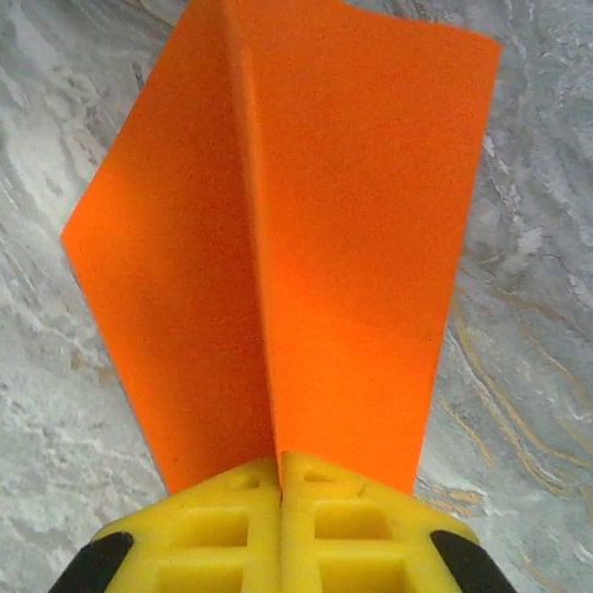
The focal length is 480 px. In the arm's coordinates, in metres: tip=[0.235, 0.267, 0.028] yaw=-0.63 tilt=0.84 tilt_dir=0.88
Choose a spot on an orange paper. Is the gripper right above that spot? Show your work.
Orange paper: at (264, 231)
Spot straight below the gripper: (278, 481)
Offset right in the image: about -0.002 m
Offset up in the image: about 0.059 m
Image right, in the arm's axes = (cos(yaw), sin(yaw)) = (cos(-0.63), sin(-0.63)) = (0.808, -0.589)
Image up, in the arm's axes = (-sin(yaw), cos(yaw)) = (0.589, 0.808)
Move = offset right * image right + offset up * image up = -0.002 * (0.808, -0.589) + 0.059 * (0.589, 0.808) = (0.033, 0.049) m
Goal = tip + move = (0.235, 0.267) + (0.033, 0.049) = (0.268, 0.316) m
Length of the move = sqrt(0.033^2 + 0.049^2) = 0.059 m
Lined up (within 0.02 m)? 0.059 >= 0.02, so no
